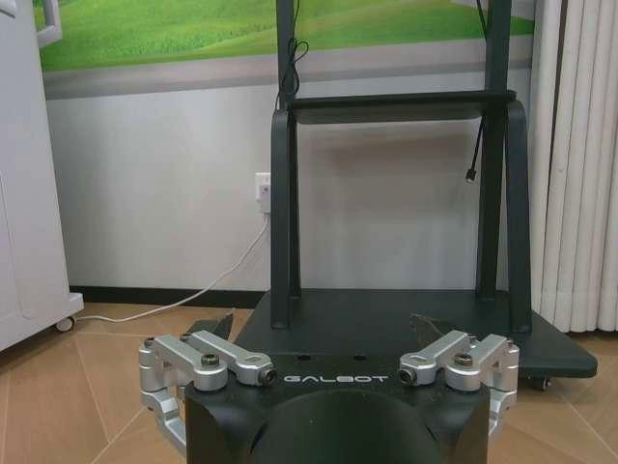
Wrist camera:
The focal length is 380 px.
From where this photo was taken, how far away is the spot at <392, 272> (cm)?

About 114.7 centimeters.

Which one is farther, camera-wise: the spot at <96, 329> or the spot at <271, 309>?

The spot at <96, 329>.

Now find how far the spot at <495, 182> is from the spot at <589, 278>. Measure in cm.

About 32.5 centimeters.

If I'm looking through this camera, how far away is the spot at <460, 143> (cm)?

About 106.0 centimeters.

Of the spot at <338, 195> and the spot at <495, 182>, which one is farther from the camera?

The spot at <338, 195>.

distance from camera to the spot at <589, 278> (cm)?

About 91.7 centimeters.

